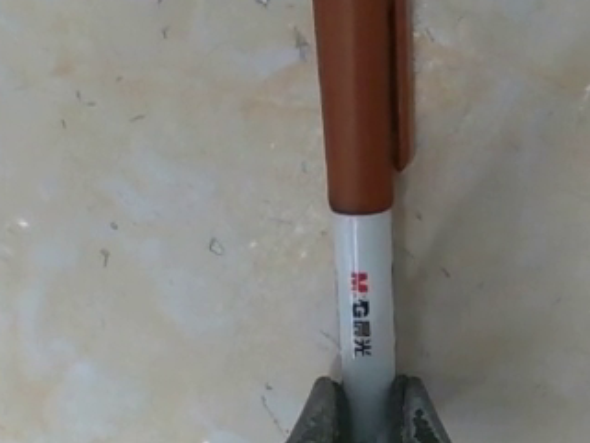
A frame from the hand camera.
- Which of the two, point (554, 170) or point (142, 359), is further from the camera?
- Point (142, 359).
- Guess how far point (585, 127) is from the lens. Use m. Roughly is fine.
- 0.13 m.
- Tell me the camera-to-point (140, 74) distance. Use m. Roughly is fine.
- 0.15 m.
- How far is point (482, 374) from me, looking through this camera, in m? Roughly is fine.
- 0.14 m.
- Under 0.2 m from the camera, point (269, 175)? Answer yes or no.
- Yes.
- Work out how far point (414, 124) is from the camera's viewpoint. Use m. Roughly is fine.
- 0.14 m.
